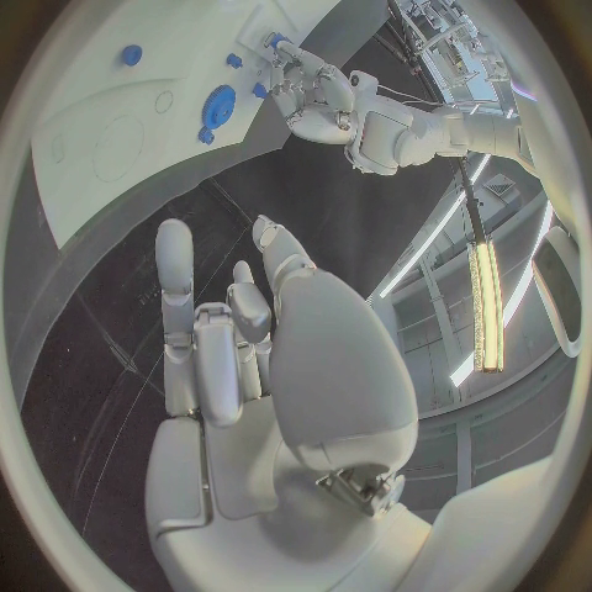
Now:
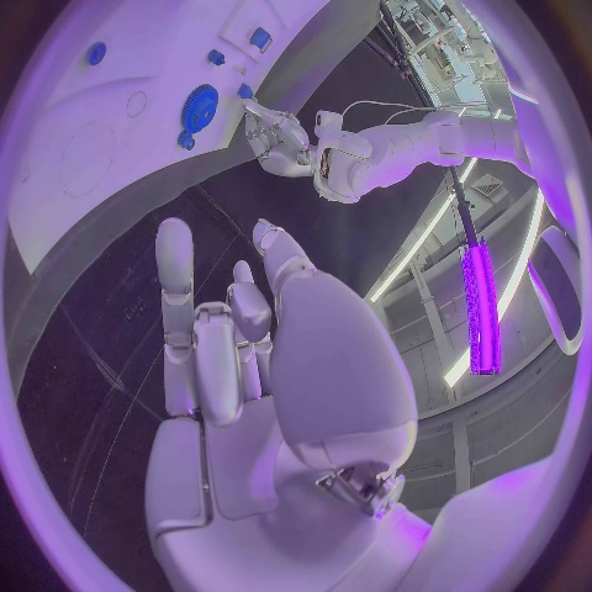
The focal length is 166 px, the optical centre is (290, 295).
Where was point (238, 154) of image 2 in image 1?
[251, 149]
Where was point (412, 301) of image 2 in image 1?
[421, 299]
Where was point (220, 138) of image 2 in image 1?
[236, 134]
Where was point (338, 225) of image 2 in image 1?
[348, 219]
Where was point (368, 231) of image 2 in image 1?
[377, 226]
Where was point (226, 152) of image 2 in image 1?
[241, 146]
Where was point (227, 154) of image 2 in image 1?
[241, 148]
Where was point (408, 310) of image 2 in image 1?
[417, 308]
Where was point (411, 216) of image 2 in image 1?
[421, 213]
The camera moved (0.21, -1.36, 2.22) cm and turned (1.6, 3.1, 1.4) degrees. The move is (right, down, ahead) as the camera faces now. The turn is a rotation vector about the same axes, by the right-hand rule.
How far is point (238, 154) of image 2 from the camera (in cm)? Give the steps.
Match in image 1: (251, 149)
Lens distortion: too large to triangulate
Depth by eye: about 40.2 cm
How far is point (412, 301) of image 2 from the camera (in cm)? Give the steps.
Match in image 1: (421, 299)
Lens distortion: too large to triangulate
Depth by eye: about 237.5 cm
